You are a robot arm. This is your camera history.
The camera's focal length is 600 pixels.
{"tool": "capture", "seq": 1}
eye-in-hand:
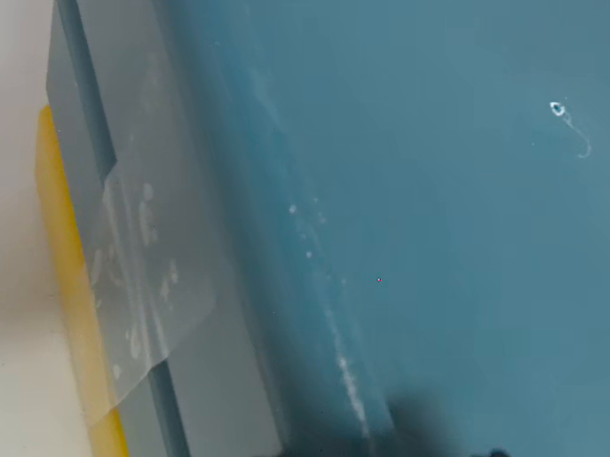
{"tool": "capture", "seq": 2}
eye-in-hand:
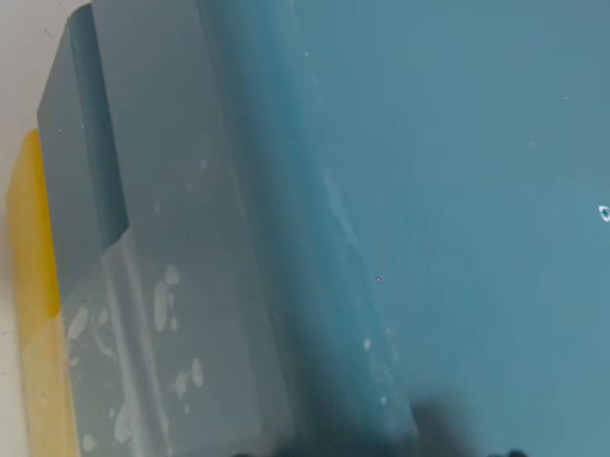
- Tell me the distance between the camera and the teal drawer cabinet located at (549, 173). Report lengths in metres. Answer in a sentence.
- That's 0.140 metres.
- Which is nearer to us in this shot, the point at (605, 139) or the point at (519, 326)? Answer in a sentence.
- The point at (519, 326) is in front.
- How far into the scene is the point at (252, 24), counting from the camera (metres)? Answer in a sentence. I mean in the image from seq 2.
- It's roughly 0.101 metres from the lens.
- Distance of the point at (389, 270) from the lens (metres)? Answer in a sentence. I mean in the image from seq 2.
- I'd estimate 0.104 metres.
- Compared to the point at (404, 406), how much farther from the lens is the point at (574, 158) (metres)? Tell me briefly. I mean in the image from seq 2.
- About 0.062 metres further away.
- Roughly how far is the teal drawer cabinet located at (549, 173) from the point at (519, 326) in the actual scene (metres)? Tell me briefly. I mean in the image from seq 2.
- Looks like 0.042 metres.
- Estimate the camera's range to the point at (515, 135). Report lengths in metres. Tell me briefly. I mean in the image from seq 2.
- About 0.138 metres from the camera.
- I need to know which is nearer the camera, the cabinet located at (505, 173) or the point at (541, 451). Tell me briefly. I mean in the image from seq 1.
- The point at (541, 451), I think.
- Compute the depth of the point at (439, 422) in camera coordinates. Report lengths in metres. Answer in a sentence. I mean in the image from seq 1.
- It's about 0.106 metres away.
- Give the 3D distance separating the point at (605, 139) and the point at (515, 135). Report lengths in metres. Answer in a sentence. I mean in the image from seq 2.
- My estimate is 0.041 metres.
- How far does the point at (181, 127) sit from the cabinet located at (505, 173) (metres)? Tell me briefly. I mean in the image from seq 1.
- Somewhere around 0.075 metres.
